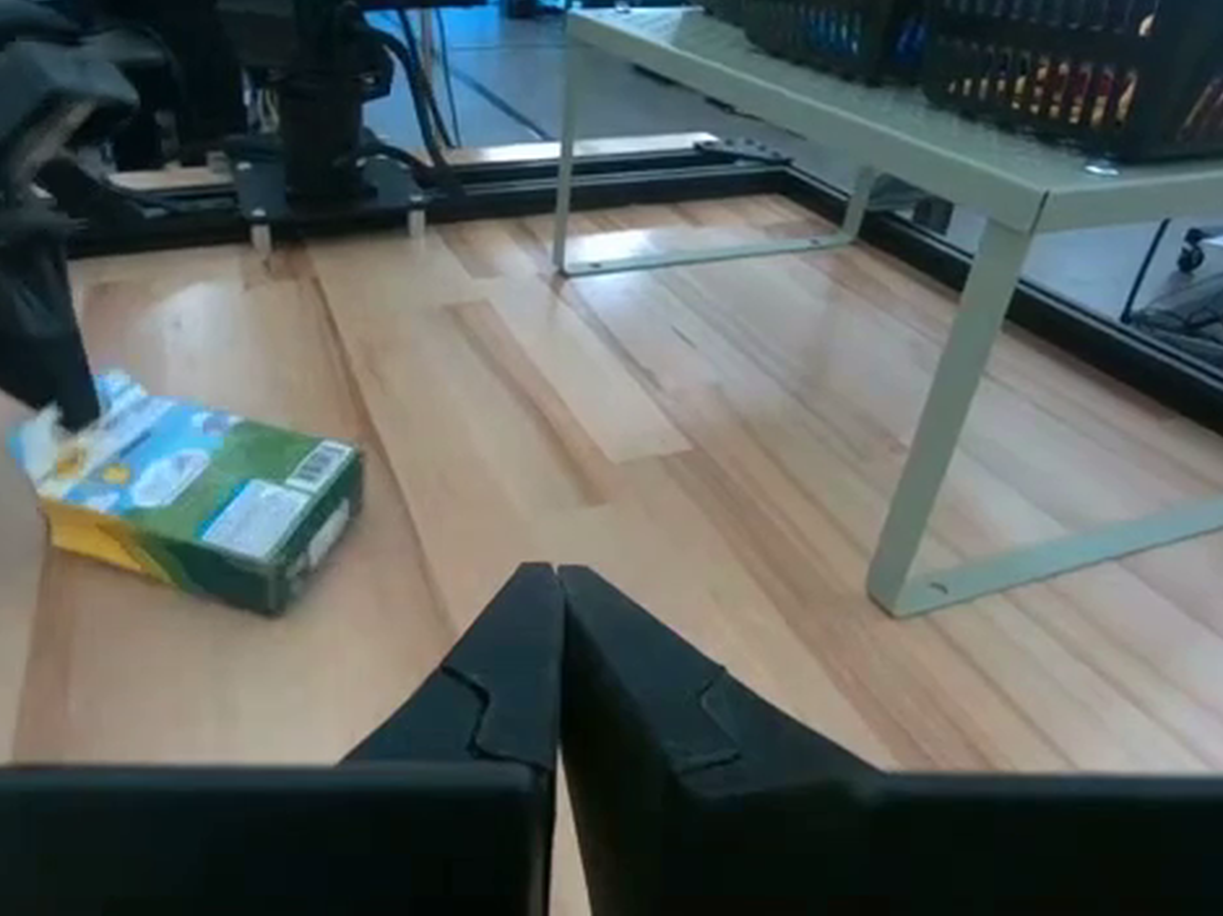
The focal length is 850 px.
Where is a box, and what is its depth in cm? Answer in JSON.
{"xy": [209, 498], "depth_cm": 30.1}
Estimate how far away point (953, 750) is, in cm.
25.3
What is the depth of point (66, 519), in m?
0.303
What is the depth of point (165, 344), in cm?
45.4
